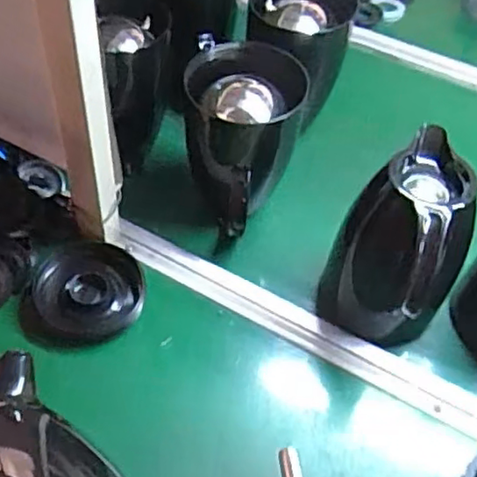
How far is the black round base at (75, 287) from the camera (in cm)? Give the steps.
Edges: (21, 292), (146, 292)
True span ≈ 13.7 cm
Apparent span = 146 − 21 = 125 px
Focal length ≈ 620 px
Distance = focal length × true span ÷ apparent span = 620 × 13.7 ÷ 125 = 68.0 cm
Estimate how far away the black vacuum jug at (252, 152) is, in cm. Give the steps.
Edges: (257, 42), (224, 242)
True span ≈ 23.0 cm
Apparent span = √((257 − 224)² + (242 − 42)²) = 203 px
Distance = focal length × true span ÷ apparent span = 620 × 23.0 ÷ 203 = 70.2 cm
